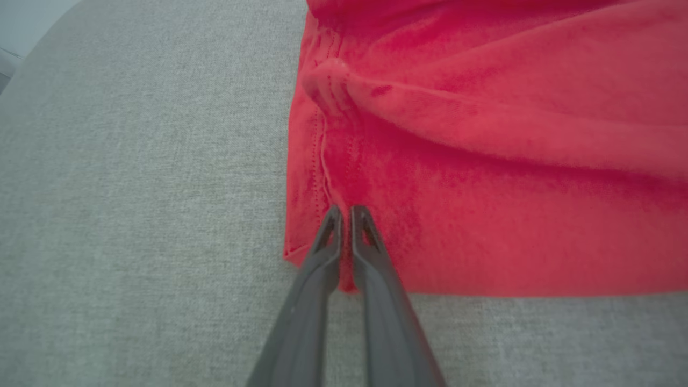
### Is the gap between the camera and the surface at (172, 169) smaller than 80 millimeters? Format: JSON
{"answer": false}

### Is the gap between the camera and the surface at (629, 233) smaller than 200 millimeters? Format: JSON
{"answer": true}

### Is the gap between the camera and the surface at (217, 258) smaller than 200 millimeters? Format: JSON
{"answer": true}

